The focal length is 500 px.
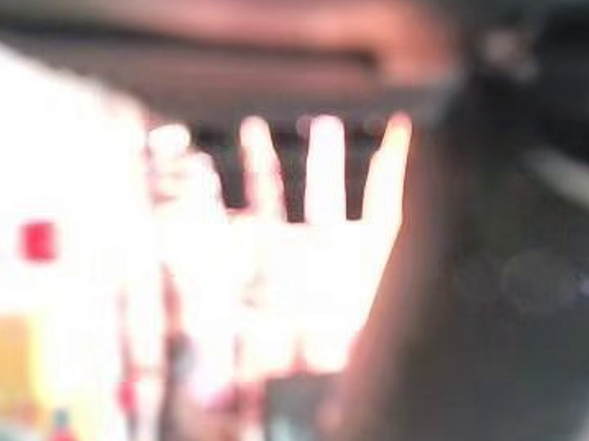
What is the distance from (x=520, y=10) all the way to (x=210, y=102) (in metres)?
0.04

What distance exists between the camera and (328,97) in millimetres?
67

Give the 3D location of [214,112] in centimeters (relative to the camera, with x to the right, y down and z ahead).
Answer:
(-1.1, -1.5, 7.2)

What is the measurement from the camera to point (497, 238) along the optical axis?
0.339 ft

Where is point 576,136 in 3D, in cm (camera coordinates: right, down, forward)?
(4.5, -1.3, 7.7)

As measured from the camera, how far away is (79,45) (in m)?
0.07

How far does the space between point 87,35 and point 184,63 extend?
13 mm

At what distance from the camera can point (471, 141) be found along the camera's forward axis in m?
0.08

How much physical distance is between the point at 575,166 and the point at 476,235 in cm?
2.9

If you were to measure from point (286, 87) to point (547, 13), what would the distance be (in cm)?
3.2

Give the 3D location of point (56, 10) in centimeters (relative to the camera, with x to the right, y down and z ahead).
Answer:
(-3.0, -2.6, 6.9)

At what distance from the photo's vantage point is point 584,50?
68 mm

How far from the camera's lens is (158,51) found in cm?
6.4

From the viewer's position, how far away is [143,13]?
0.212ft

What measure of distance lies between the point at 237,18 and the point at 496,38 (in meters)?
0.03

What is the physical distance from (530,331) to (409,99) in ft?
0.28

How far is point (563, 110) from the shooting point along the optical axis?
0.08 m

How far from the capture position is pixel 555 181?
8.1cm
